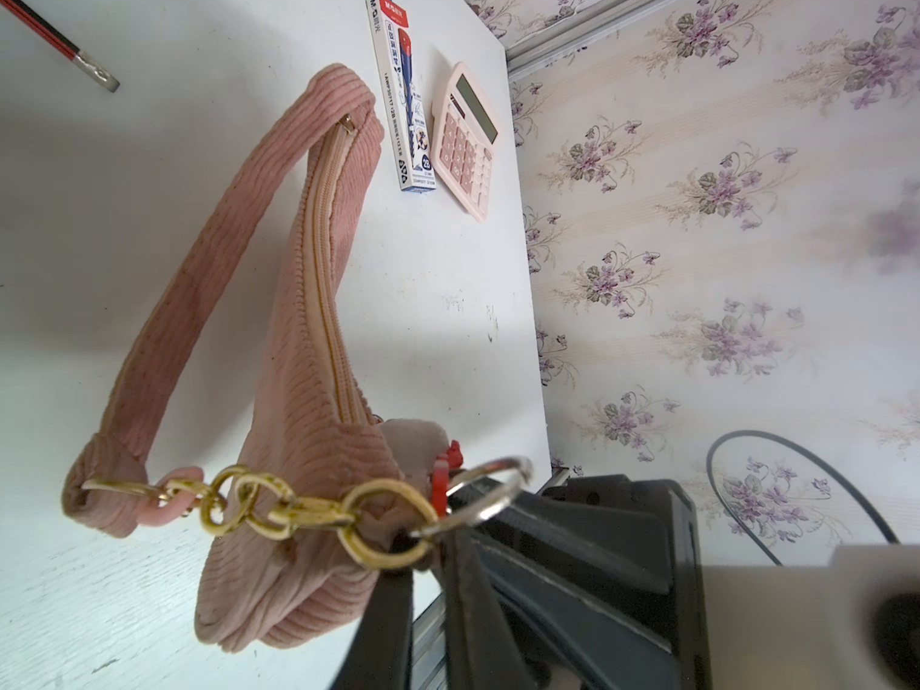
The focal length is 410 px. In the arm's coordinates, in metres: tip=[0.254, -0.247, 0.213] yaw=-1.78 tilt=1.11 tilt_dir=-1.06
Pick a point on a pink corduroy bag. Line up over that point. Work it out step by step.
Pink corduroy bag: pixel (322, 436)
Going straight down, the gripper lands at: (101, 466)
Error right in the image: about -0.007 m, after correcting for the viewing angle (in raw pixels, the point is right of the landing spot)
Error up in the image: about 0.024 m
Image right, in the arm's axes = (cos(yaw), sin(yaw)) = (cos(-1.78), sin(-1.78)) = (-0.208, -0.978)
Image up, in the arm's axes = (-sin(yaw), cos(yaw)) = (0.978, -0.208)
Move = error right * image right + error up * image up = -0.007 * (-0.208, -0.978) + 0.024 * (0.978, -0.208) = (0.025, 0.002) m
New position = tip + move = (0.254, -0.247) + (0.025, 0.002) = (0.279, -0.245) m
Length of the move = sqrt(0.025^2 + 0.002^2) = 0.025 m
Lined up before the move (within 0.02 m)? 0.025 >= 0.02, so no
